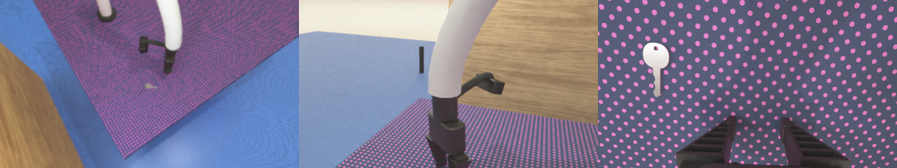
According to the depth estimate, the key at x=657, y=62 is 5.4 inches from the camera.
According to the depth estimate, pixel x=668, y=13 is 5.1 inches from the camera.
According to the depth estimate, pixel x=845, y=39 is 5.3 inches from the camera.
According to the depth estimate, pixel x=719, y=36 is 5.3 inches from the camera.
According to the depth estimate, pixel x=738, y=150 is 6.6 inches from the camera.
